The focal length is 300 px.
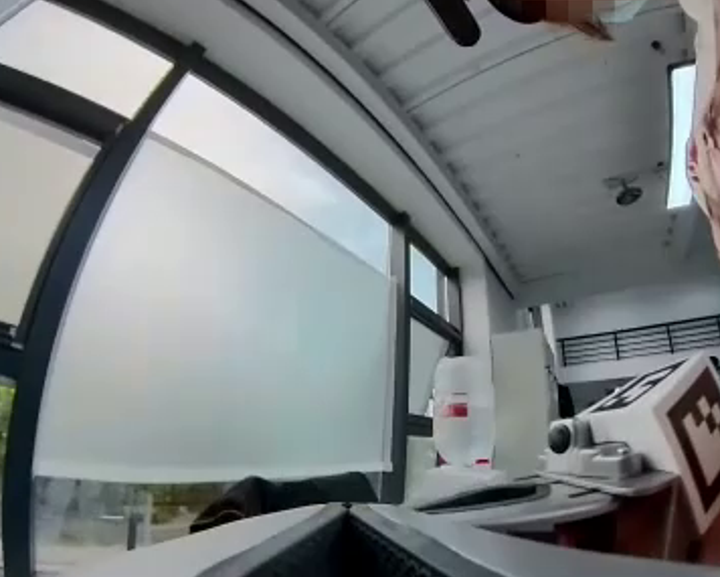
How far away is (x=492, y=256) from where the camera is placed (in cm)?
299.7

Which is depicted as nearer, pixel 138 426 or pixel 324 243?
pixel 138 426

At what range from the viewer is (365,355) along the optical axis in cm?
176.1

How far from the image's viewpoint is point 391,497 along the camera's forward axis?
1577 millimetres

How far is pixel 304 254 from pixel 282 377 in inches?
25.70

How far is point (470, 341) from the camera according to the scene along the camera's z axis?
2728 millimetres

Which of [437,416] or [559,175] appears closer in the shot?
[437,416]

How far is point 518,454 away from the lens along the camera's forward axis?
1964mm

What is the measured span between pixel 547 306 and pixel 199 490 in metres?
4.043

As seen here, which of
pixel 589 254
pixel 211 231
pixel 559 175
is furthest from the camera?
pixel 589 254

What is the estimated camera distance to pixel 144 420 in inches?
31.50

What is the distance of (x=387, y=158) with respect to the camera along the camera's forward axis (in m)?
1.883

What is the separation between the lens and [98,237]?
0.843 meters

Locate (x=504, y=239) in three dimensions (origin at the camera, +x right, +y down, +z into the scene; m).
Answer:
(1.454, -0.525, 3.002)

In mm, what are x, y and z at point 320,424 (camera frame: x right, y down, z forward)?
(-192, 659, 1377)

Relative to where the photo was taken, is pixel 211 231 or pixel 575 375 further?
pixel 575 375

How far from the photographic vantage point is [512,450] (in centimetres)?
200.3

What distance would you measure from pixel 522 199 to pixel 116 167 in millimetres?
2774

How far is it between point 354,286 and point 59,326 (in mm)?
1455

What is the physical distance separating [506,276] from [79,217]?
3581 mm

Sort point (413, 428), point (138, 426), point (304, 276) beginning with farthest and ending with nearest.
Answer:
1. point (413, 428)
2. point (304, 276)
3. point (138, 426)

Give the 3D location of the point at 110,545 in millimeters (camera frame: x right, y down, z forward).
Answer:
(-792, 764, 558)

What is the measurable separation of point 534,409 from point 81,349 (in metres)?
2.684
